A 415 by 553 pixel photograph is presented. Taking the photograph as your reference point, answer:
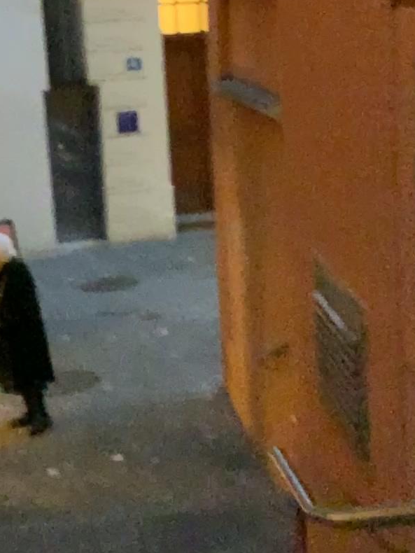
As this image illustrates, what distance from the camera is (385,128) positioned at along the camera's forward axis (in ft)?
7.10

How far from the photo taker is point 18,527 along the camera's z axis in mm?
4815

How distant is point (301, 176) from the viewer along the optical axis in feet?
9.12

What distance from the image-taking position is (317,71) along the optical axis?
2.52m

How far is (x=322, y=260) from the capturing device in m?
2.67
